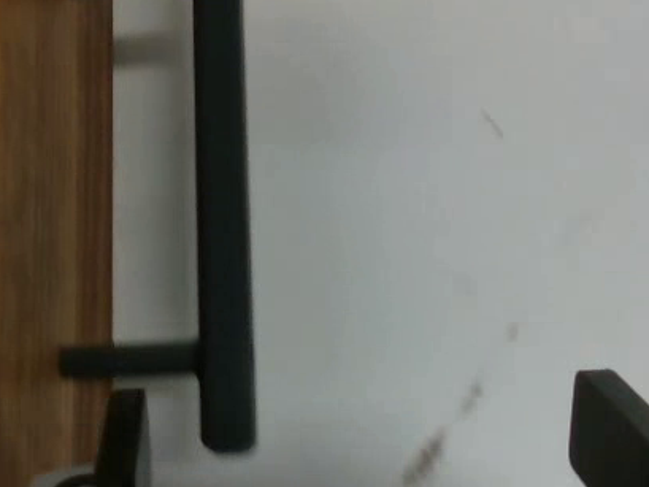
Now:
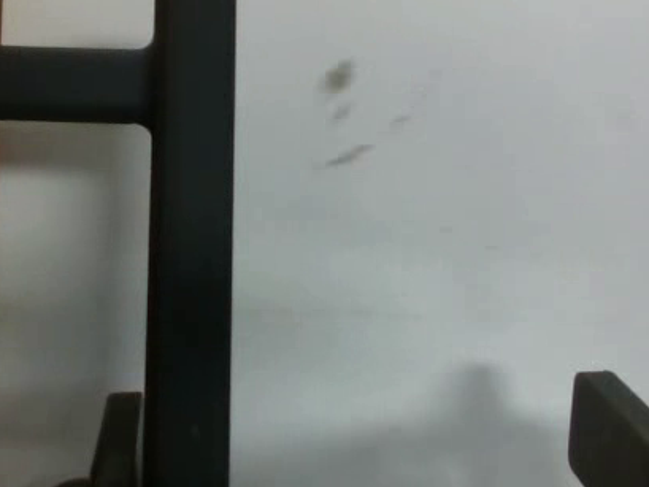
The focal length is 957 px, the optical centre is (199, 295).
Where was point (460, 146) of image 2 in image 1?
out of view
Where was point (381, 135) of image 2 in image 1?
out of view
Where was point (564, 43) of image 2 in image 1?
out of view
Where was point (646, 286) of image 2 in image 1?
out of view
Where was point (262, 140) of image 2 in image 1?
out of view
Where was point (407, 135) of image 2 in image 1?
out of view
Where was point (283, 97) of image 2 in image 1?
out of view
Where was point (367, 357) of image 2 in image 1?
out of view
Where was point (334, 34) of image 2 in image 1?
out of view
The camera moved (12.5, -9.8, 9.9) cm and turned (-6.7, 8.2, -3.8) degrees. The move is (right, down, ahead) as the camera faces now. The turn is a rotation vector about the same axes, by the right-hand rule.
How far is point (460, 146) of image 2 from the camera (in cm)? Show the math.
In image 1: out of view, so can't triangulate
Depth by eye ≈ 22.7 cm
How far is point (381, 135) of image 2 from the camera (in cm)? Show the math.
In image 1: out of view, so can't triangulate
Depth by eye ≈ 22.8 cm
